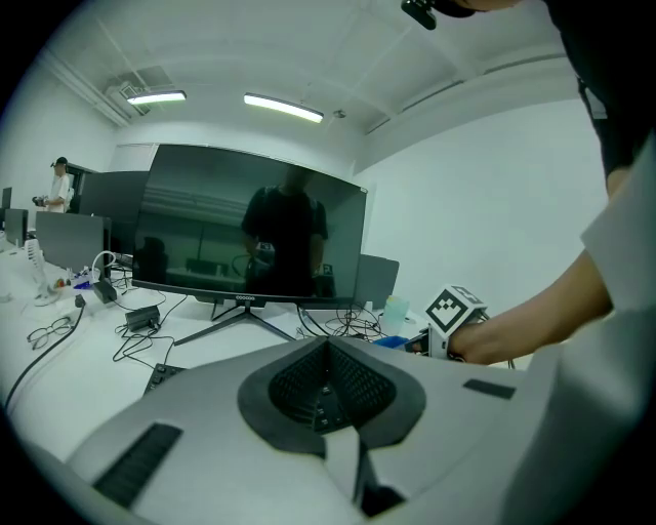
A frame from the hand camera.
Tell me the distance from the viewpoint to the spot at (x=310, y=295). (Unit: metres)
The spot at (x=310, y=295) lies at roughly 0.412 metres from the camera.
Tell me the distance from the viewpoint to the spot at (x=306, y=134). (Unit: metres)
The spot at (x=306, y=134) lies at roughly 2.457 metres from the camera.
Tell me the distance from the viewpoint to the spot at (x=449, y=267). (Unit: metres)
The spot at (x=449, y=267) lies at roughly 1.123 metres from the camera.
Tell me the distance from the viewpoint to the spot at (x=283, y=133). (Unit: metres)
The spot at (x=283, y=133) lies at roughly 2.317 metres from the camera.
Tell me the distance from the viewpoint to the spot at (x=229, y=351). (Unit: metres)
The spot at (x=229, y=351) lies at roughly 0.289 metres from the camera.
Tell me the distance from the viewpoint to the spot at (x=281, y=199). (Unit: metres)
The spot at (x=281, y=199) lies at roughly 0.360 metres from the camera.
